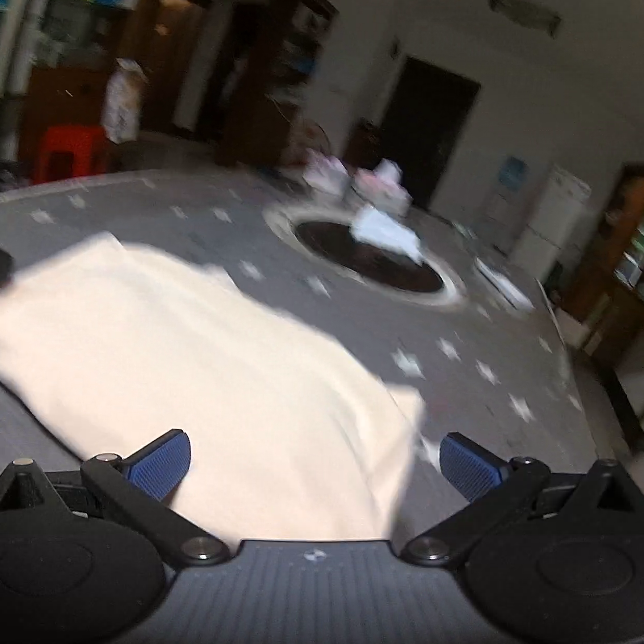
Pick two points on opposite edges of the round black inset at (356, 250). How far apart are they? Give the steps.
Actual span ≈ 22.6 cm
Edge pixels: (299, 224), (441, 290)
Apparent span = sqrt((441 - 299)^2 + (290 - 224)^2) = 157 px
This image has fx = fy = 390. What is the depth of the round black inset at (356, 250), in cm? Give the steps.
Distance from the camera = focal length * actual span / apparent span = 390 * 22.6 / 157 = 56.1 cm
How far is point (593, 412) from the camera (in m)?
2.030
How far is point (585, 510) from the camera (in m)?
0.056
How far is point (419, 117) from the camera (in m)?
4.166
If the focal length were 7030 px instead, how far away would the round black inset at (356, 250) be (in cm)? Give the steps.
Distance from the camera = focal length * actual span / apparent span = 7030 * 22.6 / 157 = 1012.0 cm
